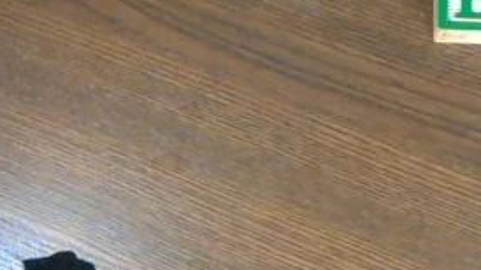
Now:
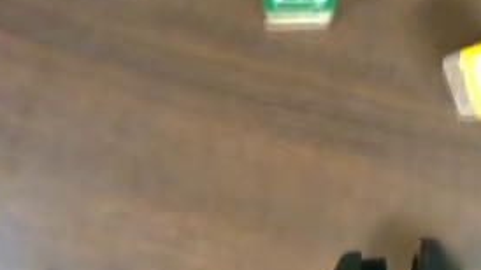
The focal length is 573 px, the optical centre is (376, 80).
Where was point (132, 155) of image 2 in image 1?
[289, 164]
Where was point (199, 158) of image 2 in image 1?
[354, 174]
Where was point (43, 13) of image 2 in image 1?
[217, 18]
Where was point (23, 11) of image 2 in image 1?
[200, 15]
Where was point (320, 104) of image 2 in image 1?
out of view
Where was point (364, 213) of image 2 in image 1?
out of view
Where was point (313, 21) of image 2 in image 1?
out of view
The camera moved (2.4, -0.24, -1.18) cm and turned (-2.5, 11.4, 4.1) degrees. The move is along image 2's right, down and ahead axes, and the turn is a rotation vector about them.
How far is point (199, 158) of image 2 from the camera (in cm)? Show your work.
Same point in image 1: (354, 174)
Lens distortion: small
Without the rotation = (354, 174) rotated by (2.5, -11.4, -4.1) degrees = (244, 156)
Disparity in x = 244 - 199 = 45 px
Pixels from centre = 244 - 376 = -132 px
Depth = (focal length * move right - pixels from centre * move ahead) / disparity = (573 * 2.4 - (-132) * (-1.18)) / 45 = (1375.2 - 155.76) / 45 = 1219.44 / 45 = 27.1 cm
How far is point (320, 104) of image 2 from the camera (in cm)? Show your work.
Same point in image 1: out of view, so can't triangulate
Depth by eye: about 27.2 cm
